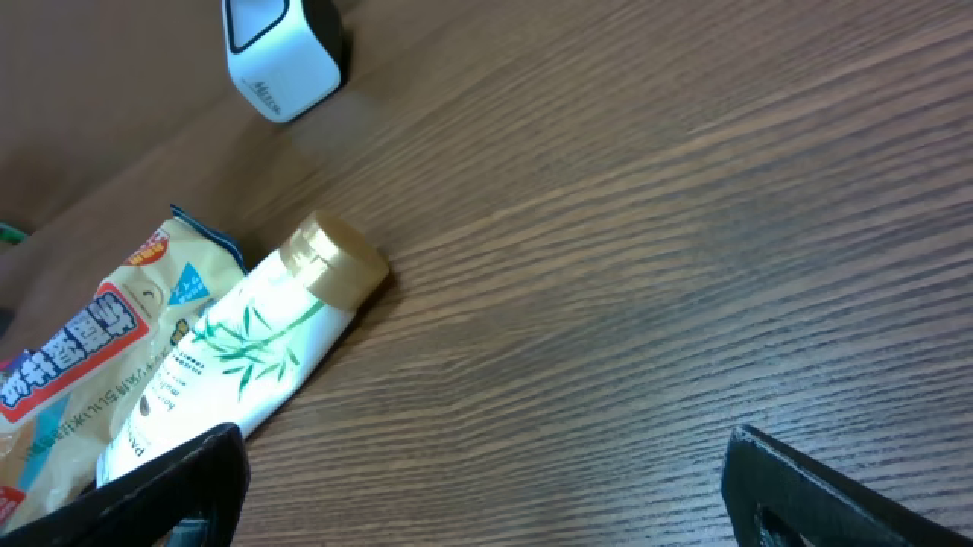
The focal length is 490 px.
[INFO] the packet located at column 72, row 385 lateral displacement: Left by 25 centimetres.
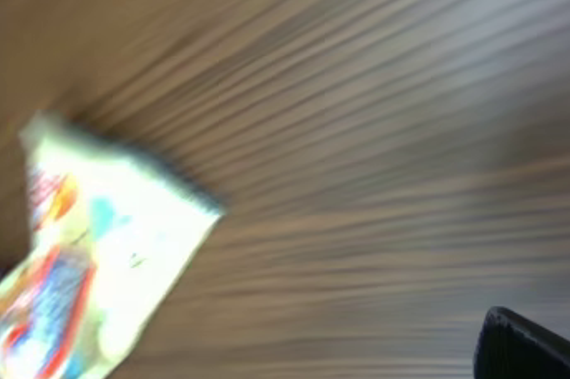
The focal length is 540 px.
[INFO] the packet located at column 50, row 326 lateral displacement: Left by 10 centimetres.
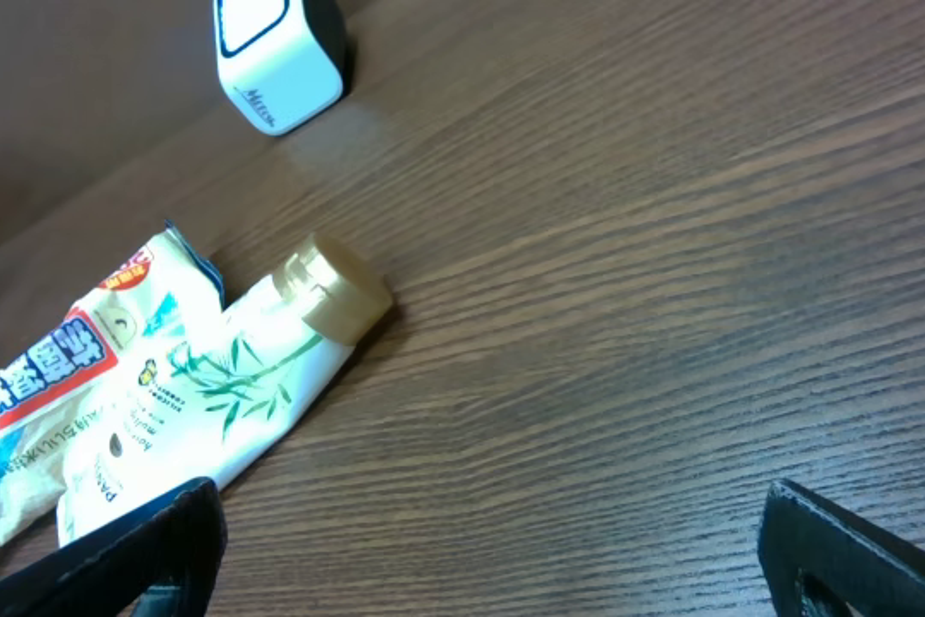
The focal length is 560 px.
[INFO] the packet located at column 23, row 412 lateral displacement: Left by 25 centimetres.
